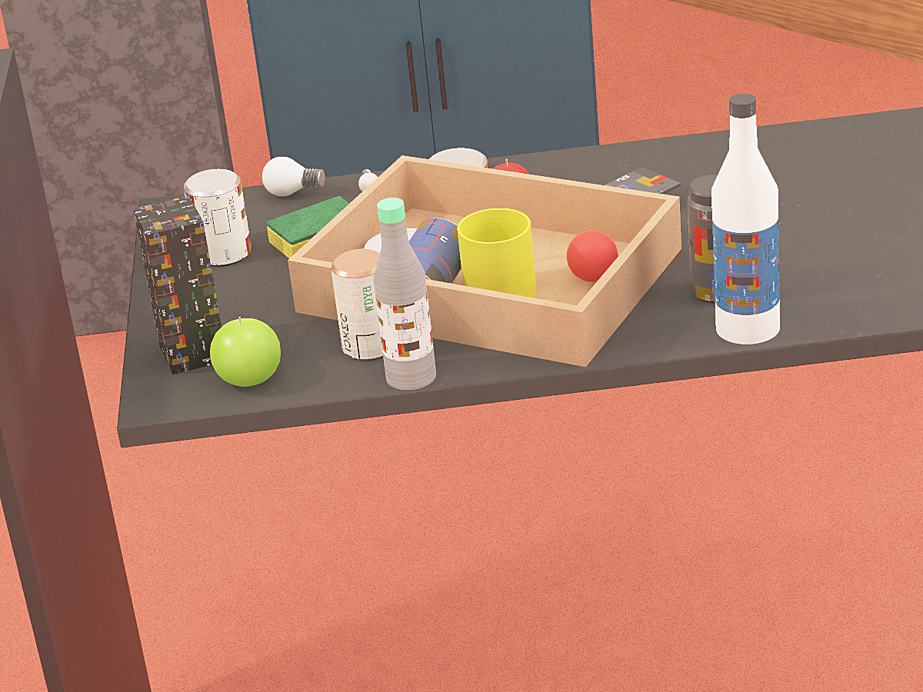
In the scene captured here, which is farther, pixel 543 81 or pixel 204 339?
pixel 543 81

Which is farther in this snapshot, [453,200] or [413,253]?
[453,200]

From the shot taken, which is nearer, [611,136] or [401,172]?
[401,172]

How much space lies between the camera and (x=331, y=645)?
3.596 metres

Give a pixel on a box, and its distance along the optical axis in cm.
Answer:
[179,281], 253.9 cm

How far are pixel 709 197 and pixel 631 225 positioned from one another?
0.220m

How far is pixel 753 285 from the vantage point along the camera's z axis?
2.497 metres

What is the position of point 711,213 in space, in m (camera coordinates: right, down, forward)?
(0.298, -0.158, 2.556)

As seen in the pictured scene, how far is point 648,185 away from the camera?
284.5cm

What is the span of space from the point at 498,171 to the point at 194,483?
56.37 inches

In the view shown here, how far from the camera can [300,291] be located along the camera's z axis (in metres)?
2.677

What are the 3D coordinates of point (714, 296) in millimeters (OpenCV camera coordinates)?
(308, -60, 2615)

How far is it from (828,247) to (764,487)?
1.213 meters

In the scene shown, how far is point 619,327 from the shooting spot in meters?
2.597

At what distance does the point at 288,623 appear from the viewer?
3.658m

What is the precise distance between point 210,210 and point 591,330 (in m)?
0.560

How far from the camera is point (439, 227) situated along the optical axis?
8.762 ft

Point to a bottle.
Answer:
(402,304)

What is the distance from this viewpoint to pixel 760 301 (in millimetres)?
2510
